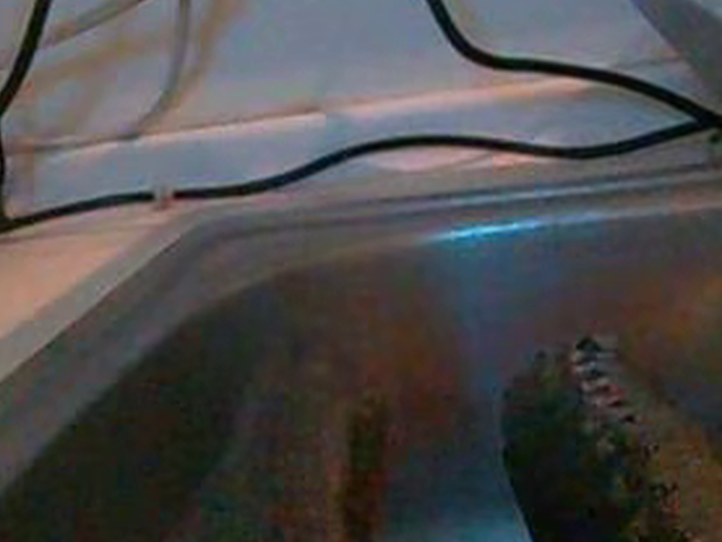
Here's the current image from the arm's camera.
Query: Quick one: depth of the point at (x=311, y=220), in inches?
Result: Approximately 18.7 inches
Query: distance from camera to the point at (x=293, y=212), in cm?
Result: Approximately 48.9 centimeters
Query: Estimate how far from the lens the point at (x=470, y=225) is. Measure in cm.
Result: Approximately 44.5 centimeters
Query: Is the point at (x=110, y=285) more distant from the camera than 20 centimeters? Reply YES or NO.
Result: YES
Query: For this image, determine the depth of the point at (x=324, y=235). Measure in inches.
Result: Approximately 18.1 inches
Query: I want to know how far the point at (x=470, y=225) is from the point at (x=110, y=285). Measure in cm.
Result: Approximately 15.7 centimeters
